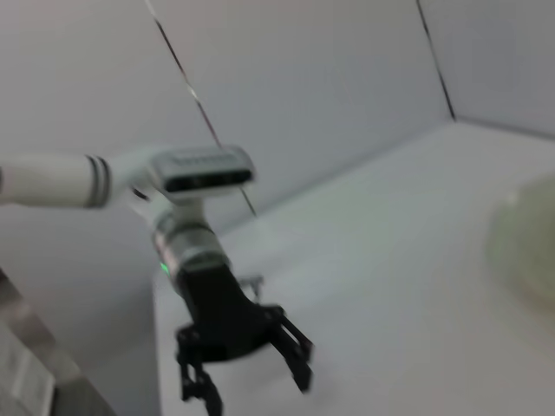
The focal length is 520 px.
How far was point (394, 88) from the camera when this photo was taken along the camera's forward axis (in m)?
0.931

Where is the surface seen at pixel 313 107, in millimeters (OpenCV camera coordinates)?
(52, -177, 912)

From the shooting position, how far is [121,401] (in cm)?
101.9

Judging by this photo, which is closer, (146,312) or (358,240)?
(358,240)

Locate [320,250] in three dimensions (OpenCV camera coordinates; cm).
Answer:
(5.1, 5.6, 72.4)

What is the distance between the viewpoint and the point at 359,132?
0.946 meters

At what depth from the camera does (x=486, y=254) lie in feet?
1.710

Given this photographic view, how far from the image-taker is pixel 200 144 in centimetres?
89.0

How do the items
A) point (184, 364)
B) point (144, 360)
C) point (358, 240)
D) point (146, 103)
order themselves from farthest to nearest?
point (144, 360) > point (146, 103) > point (358, 240) > point (184, 364)

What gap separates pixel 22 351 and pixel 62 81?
159.6cm

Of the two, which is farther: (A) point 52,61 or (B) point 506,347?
(A) point 52,61

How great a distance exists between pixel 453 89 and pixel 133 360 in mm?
762

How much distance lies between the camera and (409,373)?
454 millimetres

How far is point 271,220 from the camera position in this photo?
88.7 cm

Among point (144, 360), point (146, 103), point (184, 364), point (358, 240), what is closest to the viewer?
point (184, 364)

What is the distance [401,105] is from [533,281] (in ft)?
1.706

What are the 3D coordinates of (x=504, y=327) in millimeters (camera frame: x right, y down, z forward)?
(191, 102, 459)

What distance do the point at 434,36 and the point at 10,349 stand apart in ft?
6.142

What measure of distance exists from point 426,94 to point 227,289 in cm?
63.3

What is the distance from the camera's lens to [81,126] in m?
0.837

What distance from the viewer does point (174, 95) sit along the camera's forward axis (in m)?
0.853

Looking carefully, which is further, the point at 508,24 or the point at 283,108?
the point at 283,108

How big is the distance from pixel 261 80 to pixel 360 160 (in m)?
0.236
